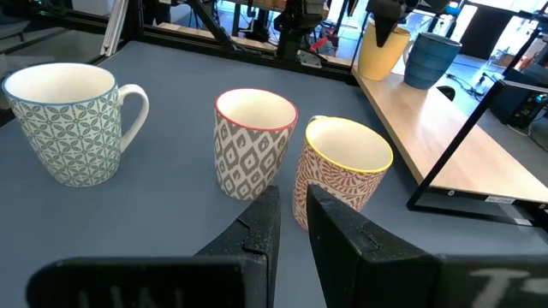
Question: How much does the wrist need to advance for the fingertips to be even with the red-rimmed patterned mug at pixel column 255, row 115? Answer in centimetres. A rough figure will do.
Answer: 20cm

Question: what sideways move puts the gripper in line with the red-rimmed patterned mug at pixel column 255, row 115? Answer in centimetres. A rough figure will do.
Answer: 3cm to the left

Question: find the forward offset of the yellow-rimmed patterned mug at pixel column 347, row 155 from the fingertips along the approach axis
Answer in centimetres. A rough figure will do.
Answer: 17cm

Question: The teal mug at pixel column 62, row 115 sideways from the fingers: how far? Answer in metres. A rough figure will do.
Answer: 0.18m to the left

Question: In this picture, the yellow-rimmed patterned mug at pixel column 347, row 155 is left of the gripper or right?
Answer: Right

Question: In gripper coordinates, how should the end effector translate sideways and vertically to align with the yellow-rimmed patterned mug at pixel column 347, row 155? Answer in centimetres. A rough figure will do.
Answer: 6cm to the right and 4cm down

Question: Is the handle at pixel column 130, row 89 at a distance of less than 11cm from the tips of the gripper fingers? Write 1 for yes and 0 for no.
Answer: 0

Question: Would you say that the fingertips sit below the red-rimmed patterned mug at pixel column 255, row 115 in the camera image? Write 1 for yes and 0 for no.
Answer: 1

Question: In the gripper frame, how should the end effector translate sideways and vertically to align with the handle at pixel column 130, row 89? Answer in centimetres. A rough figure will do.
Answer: 15cm to the left and 2cm up

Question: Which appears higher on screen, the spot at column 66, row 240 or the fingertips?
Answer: The fingertips

